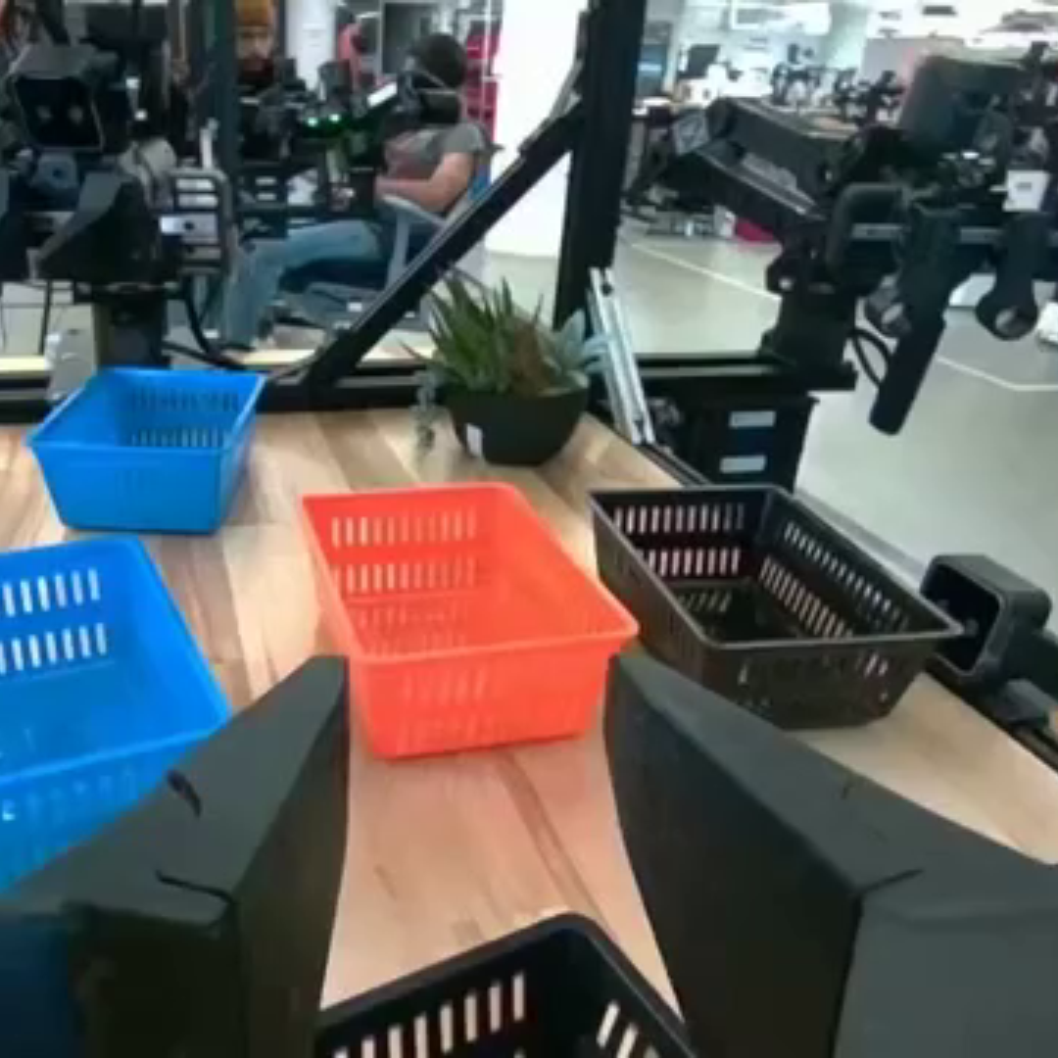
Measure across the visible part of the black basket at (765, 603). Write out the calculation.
Actual size ≈ 17.2 cm
Opposite edges: (609, 490), (893, 704)
Apparent size = √((893 - 609)² + (704 - 490)²) = 356 px
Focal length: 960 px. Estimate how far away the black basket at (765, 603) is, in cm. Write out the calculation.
Depth = focal length × actual size / apparent size = 960 × 17.2 / 356 = 46.4 cm
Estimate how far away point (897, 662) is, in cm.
39.8
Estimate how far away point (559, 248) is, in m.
0.809
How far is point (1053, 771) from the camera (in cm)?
39.6
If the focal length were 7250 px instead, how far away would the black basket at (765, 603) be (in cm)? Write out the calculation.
Depth = focal length × actual size / apparent size = 7250 × 17.2 / 356 = 350.3 cm
